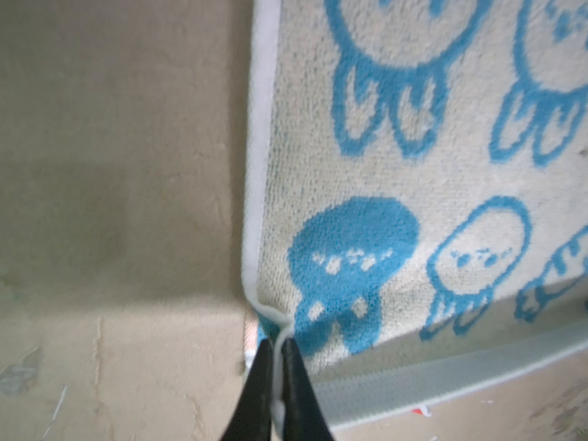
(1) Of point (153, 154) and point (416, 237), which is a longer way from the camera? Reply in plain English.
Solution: Point (416, 237) is deeper.
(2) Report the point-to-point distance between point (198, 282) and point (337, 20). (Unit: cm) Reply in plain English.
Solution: Approximately 9.4cm.
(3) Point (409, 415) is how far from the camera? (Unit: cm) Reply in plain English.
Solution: Somewhere near 17.8cm.
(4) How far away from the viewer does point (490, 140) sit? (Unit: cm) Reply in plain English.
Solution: Somewhere near 9.3cm.
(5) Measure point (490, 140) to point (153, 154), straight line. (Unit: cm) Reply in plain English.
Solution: approx 11.6cm
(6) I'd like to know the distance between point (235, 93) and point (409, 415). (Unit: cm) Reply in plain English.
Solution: Approximately 21.5cm.
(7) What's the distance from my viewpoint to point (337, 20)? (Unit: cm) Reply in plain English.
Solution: Approximately 6.7cm.
